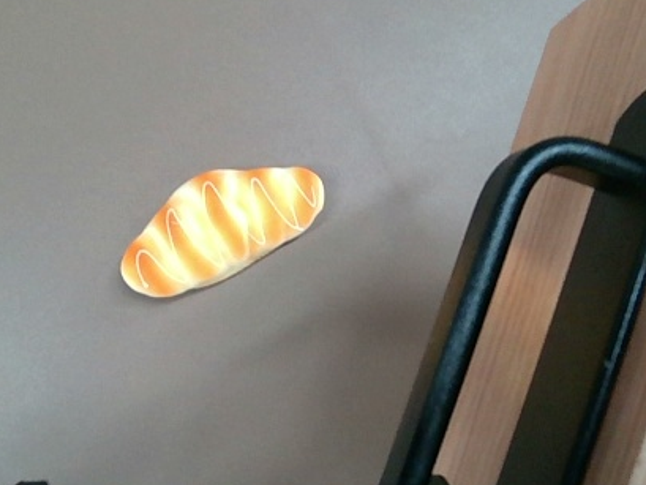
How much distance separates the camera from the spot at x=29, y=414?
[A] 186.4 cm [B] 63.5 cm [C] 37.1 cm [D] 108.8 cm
C

